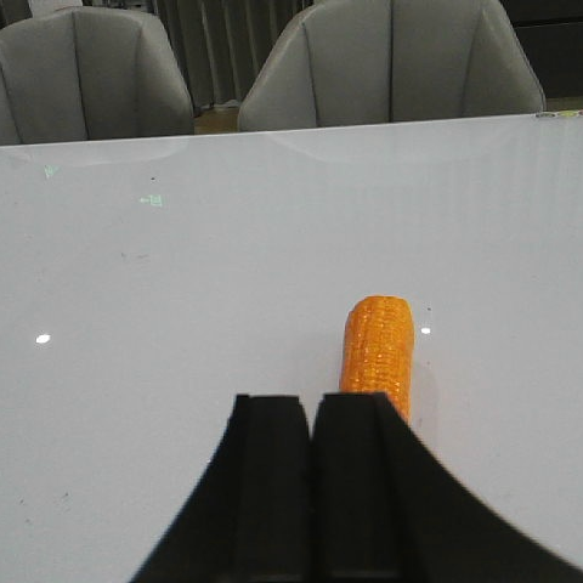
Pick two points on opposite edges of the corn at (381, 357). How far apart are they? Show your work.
True size: about 3.9 cm
Endpoints: (344, 355), (412, 359)
Size in the image = sqrt((412 - 344)^2 + (359 - 355)^2) = 68 px
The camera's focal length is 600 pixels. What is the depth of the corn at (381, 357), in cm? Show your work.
Depth = focal length * true size / size in the image = 600 * 3.9 / 68 = 34.4 cm
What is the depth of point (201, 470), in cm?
33.0
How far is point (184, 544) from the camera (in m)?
0.077
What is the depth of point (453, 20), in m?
0.951
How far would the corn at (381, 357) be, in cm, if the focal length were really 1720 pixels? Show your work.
Depth = focal length * true size / size in the image = 1720 * 3.9 / 68 = 98.6 cm
